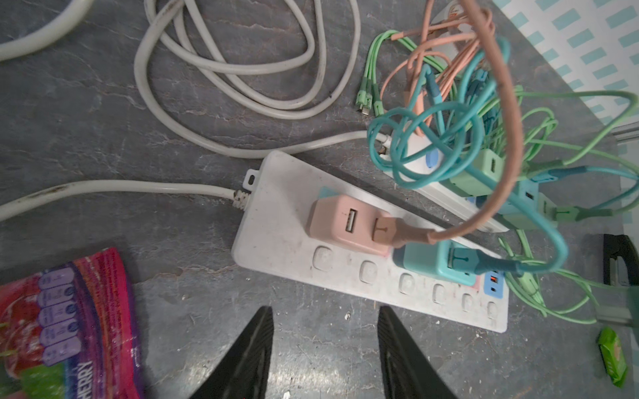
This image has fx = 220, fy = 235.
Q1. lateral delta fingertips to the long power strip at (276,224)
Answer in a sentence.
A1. Measured sideways from the fingers, the position of the long power strip at (276,224) is 3.1 centimeters left.

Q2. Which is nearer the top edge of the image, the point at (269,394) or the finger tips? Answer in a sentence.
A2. The finger tips are nearer the top of the image than the point at (269,394).

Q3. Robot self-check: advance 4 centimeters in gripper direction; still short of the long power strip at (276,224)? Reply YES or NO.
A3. YES

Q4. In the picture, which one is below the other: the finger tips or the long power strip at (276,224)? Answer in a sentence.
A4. The finger tips appear below the long power strip at (276,224) in the picture.

